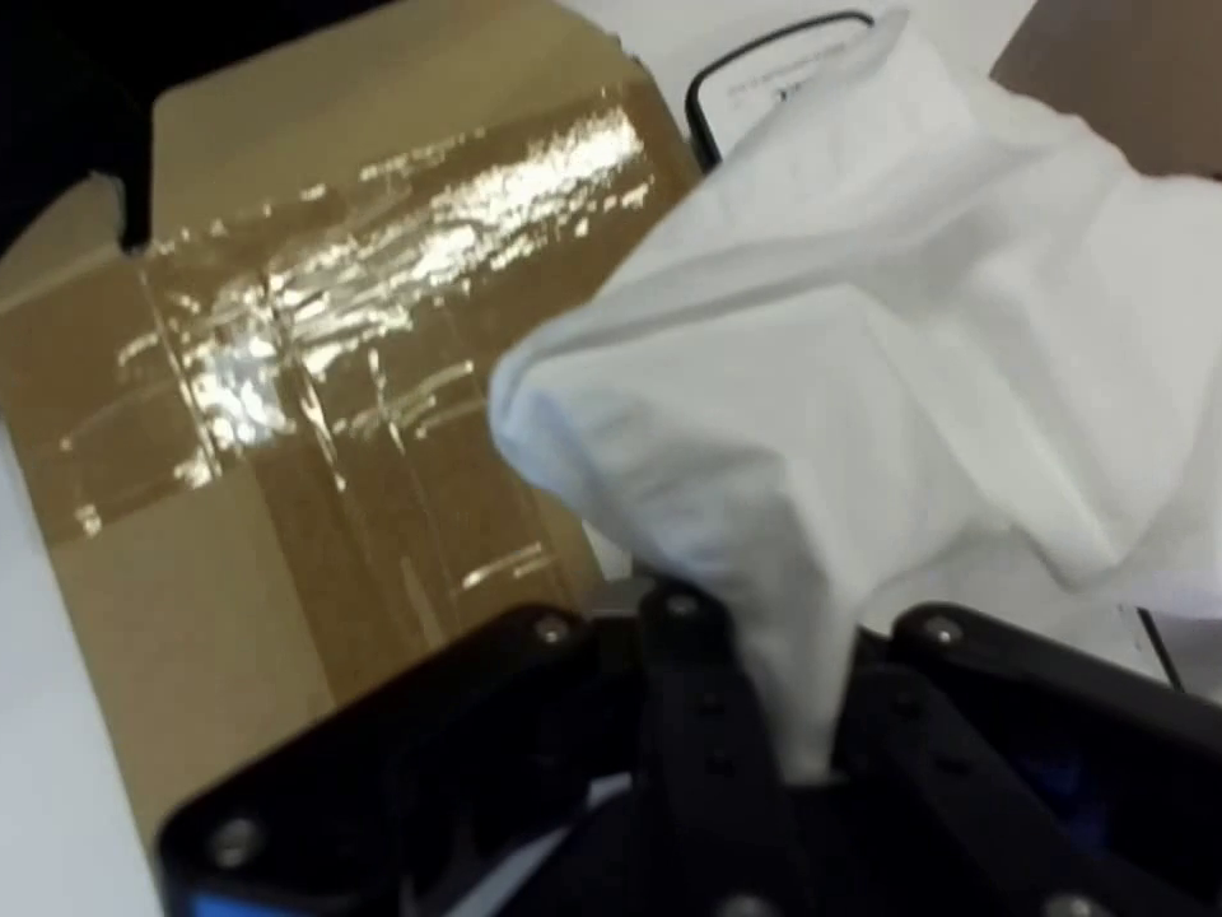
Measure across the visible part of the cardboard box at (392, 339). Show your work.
Real size: about 15.6 cm
Edge pixels: (43, 532), (699, 171)
Size in the image = sqrt((699 - 43)^2 + (532 - 171)^2) = 749 px
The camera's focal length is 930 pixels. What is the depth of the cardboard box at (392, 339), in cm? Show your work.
Depth = focal length * real size / size in the image = 930 * 15.6 / 749 = 19.4 cm
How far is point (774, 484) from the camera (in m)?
0.12
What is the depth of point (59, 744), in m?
0.26
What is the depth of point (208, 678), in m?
0.18
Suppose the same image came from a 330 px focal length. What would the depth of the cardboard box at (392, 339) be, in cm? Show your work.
Depth = focal length * real size / size in the image = 330 * 15.6 / 749 = 6.9 cm
